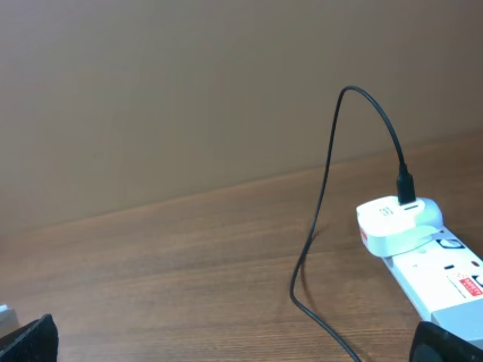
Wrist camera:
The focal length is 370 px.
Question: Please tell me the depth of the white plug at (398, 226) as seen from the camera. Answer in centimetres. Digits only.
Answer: 31.7

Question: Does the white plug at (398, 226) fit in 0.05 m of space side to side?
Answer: No.

